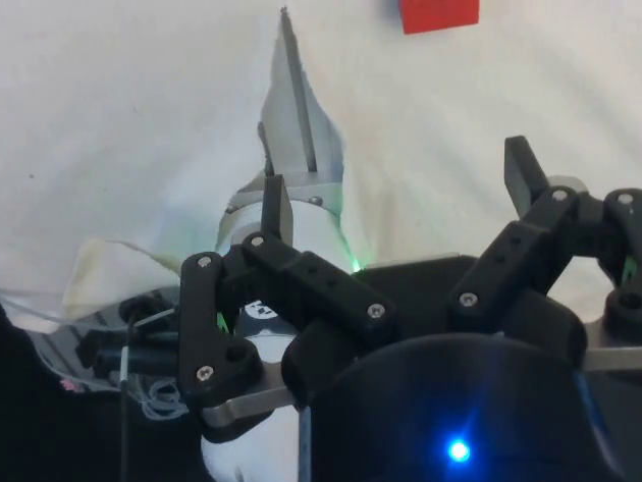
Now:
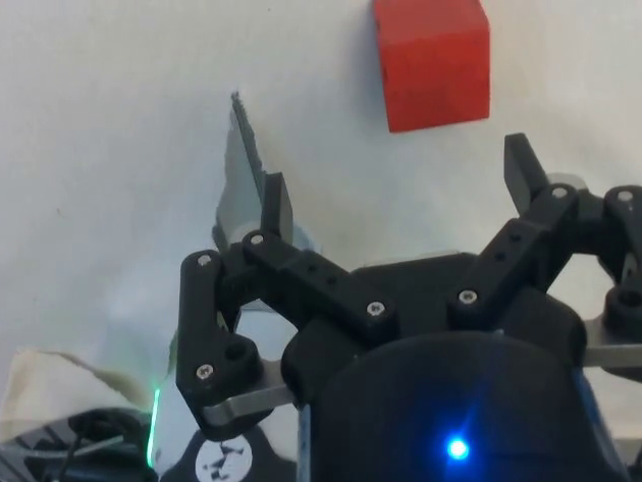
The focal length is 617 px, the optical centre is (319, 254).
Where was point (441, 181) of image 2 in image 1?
[441, 85]
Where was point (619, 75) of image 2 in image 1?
out of view
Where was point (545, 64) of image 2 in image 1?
out of view
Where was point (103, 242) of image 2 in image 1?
[168, 136]
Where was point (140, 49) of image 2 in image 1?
out of view
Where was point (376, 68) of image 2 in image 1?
out of view
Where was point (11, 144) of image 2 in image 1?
[104, 48]
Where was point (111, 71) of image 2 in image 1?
out of view
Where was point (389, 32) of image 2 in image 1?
out of view
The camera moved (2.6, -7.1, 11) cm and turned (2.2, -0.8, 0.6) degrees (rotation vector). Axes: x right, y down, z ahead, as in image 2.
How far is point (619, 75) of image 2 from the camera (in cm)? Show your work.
Match in image 1: out of view, so can't triangulate
Depth ≈ 34.1 cm
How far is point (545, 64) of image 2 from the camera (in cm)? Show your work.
Match in image 1: out of view, so can't triangulate
Depth ≈ 33.8 cm
